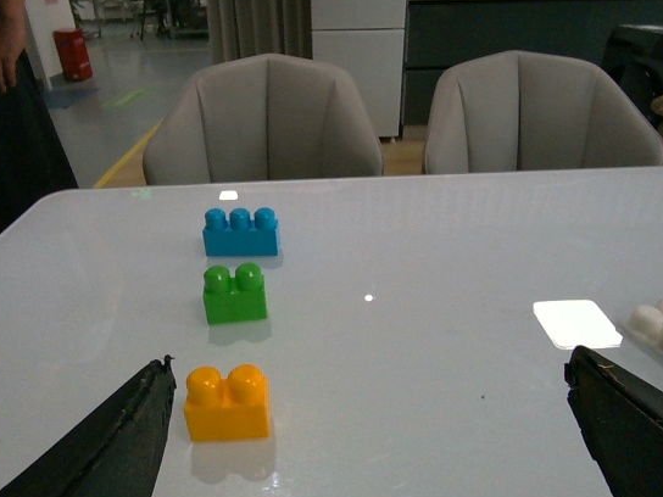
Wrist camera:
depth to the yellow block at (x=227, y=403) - 14 inches
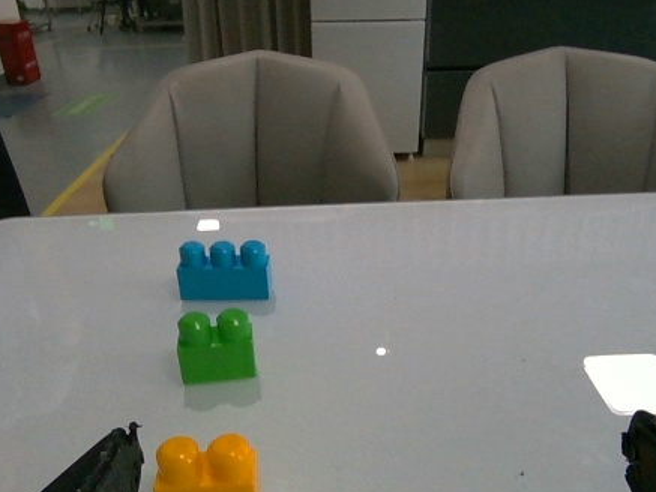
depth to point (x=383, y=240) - 30 inches
